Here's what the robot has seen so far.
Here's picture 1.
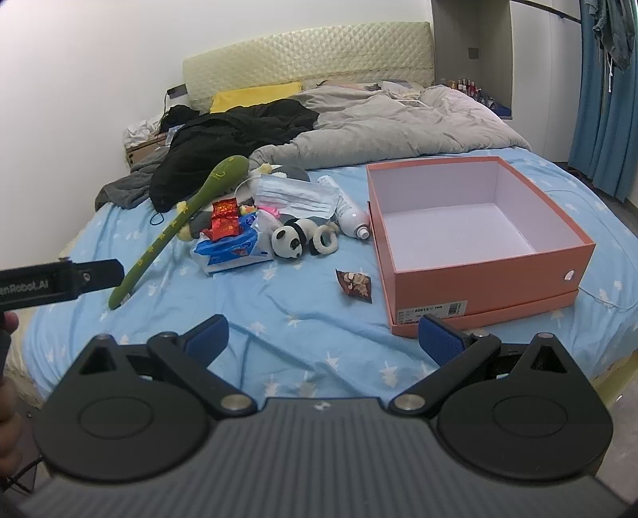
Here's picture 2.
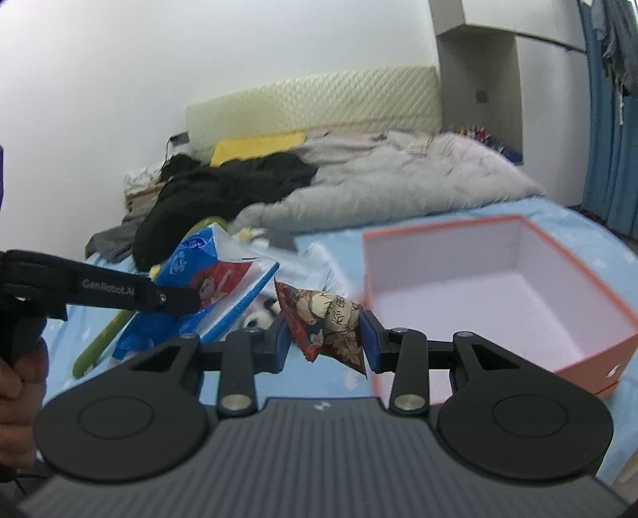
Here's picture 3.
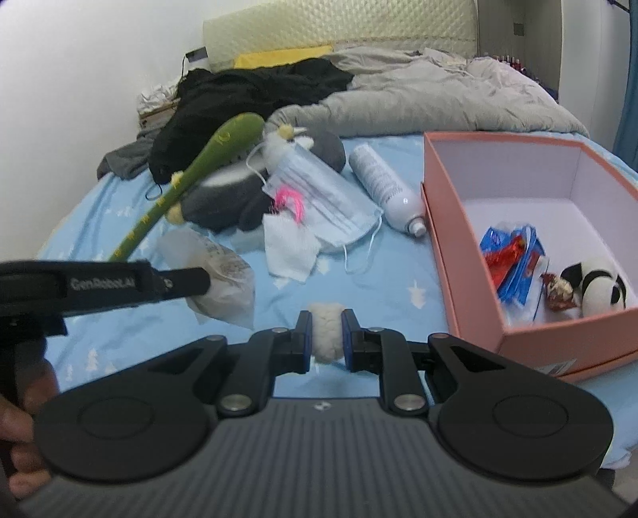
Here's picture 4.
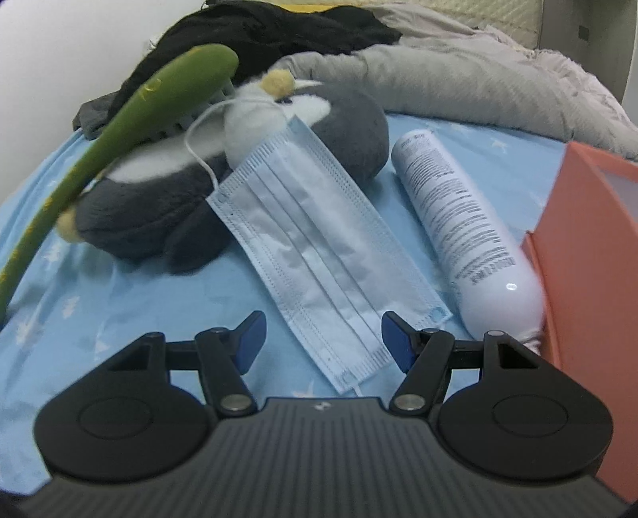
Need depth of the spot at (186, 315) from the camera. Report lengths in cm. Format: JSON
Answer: {"answer_cm": 20.0}
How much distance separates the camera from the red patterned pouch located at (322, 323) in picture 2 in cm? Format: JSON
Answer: {"answer_cm": 13.2}
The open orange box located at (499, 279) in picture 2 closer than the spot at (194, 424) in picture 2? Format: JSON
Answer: {"answer": false}
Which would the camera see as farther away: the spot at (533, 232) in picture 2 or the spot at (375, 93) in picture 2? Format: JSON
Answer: {"answer": "spot at (375, 93) in picture 2"}
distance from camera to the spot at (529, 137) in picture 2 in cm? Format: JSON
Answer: {"answer_cm": 145.9}
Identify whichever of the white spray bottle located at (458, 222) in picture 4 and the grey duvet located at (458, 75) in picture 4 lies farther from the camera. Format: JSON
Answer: {"answer": "grey duvet"}
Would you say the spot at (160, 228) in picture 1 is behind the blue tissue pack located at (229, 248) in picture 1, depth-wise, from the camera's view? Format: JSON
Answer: {"answer": true}
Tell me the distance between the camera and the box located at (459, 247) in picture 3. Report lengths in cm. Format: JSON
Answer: {"answer_cm": 25.1}
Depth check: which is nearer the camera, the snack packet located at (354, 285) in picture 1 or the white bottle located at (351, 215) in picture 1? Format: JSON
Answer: {"answer": "snack packet"}
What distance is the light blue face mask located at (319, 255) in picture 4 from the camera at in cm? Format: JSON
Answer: {"answer_cm": 20.1}
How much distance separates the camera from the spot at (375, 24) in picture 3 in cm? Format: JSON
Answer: {"answer_cm": 144.0}
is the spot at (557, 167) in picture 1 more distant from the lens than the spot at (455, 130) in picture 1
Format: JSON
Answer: {"answer": false}
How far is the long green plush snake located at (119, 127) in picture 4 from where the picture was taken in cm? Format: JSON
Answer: {"answer_cm": 18.7}
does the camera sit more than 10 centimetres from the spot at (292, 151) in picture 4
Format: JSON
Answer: {"answer": true}
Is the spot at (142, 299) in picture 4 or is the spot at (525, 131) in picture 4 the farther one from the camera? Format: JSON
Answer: {"answer": "spot at (525, 131) in picture 4"}
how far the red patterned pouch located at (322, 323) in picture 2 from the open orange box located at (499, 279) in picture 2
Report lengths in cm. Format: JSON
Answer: {"answer_cm": 48.2}
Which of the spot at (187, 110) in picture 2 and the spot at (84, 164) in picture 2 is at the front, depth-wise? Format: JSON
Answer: {"answer": "spot at (84, 164) in picture 2"}
